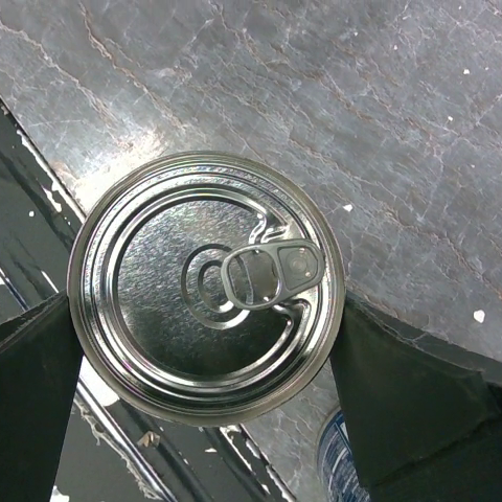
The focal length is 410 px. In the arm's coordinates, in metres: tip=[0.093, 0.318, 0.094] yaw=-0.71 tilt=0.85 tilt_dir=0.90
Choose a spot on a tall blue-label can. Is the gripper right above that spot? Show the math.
Tall blue-label can: pixel (339, 476)
Spot straight below the gripper: (205, 298)
Offset right in the image ≈ 0.062 m
Offset up in the image ≈ -0.094 m
Image right, in the arm's axes = (cos(yaw), sin(yaw)) = (cos(-0.71), sin(-0.71)) = (0.758, -0.652)
Image up, in the arm's axes = (-sin(yaw), cos(yaw)) = (0.652, 0.758)
Move = offset right × image right + offset up × image up = 0.062 × (0.758, -0.652) + (-0.094) × (0.652, 0.758) = (-0.014, -0.112) m
New position = tip + move = (0.093, 0.318) + (-0.014, -0.112) = (0.079, 0.206) m
Length of the move = √((-0.014)² + (-0.112)²) = 0.113 m
Lined up (within 0.02 m)? 0.113 ≥ 0.02, so no
